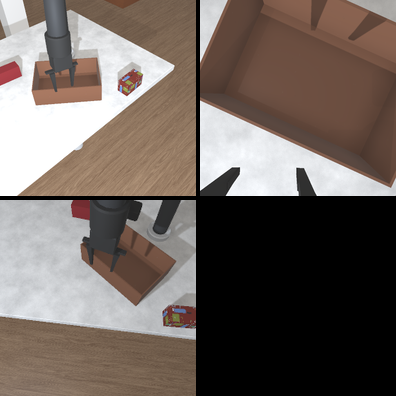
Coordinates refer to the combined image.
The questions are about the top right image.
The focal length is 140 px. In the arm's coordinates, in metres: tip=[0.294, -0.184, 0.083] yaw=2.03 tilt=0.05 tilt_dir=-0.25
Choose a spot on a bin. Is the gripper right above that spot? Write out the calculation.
Bin: at (319, 79)
Going straight down, the gripper lands at: (280, 138)
Offset right in the picture ≈ 0.066 m
Offset up in the picture ≈ 0.101 m
Picture right, in the arm's axes = (cos(yaw), sin(yaw)) = (cos(2.03), sin(2.03)) = (-0.443, 0.896)
Picture up, in the arm's axes = (-sin(yaw), cos(yaw)) = (-0.896, -0.443)
Move = offset right * picture right + offset up * picture up = 0.066 * (-0.443, 0.896) + 0.101 * (-0.896, -0.443) = (-0.120, 0.014) m
New position = tip + move = (0.294, -0.184) + (-0.120, 0.014) = (0.174, -0.170) m
Distance to move = sqrt((-0.120)^2 + 0.014^2) = 0.121 m
Lined up (within 0.02 m)? 0.121 >= 0.02, so no
